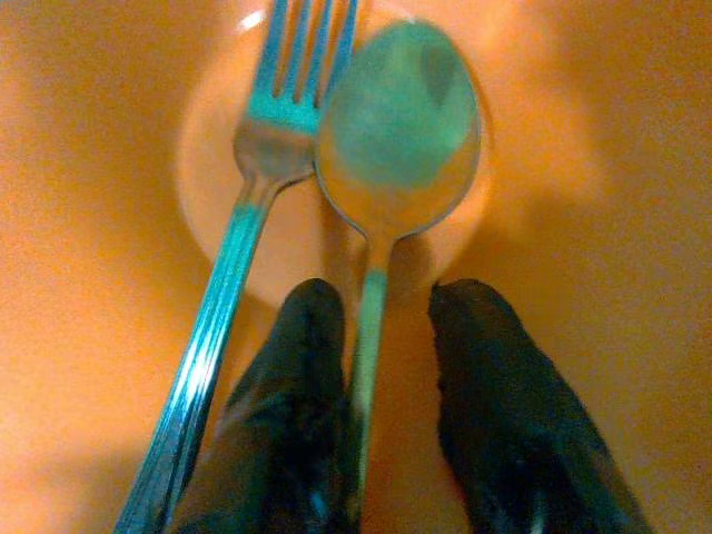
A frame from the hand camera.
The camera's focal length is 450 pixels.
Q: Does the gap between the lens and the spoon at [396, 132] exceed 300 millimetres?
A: no
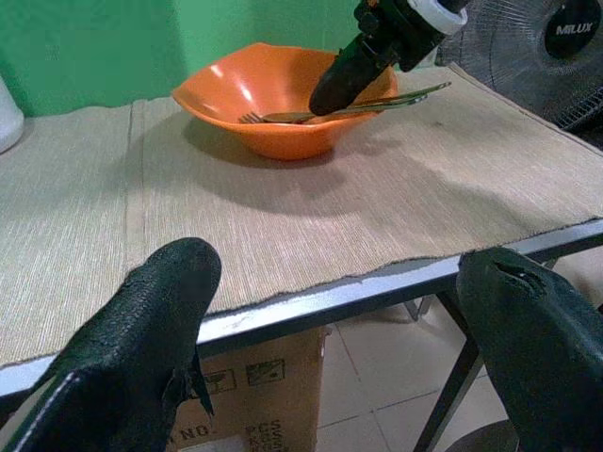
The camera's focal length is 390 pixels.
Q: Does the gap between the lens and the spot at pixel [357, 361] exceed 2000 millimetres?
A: no
